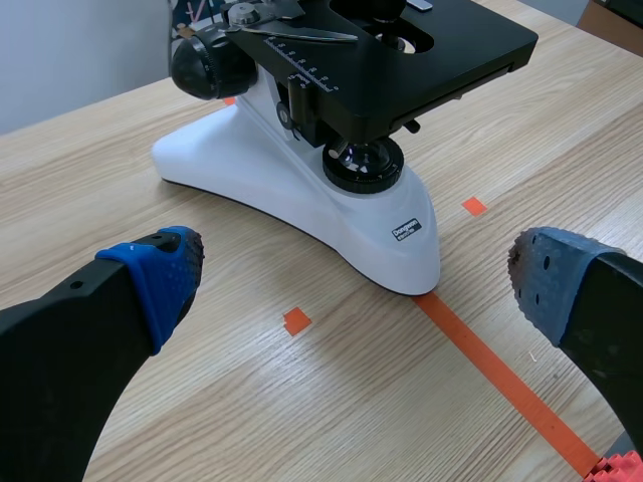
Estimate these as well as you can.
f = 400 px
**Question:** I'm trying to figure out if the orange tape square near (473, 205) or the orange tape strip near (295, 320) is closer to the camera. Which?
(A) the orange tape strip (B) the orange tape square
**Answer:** A

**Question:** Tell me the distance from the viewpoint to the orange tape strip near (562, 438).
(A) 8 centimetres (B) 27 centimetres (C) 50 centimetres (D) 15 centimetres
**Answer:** B

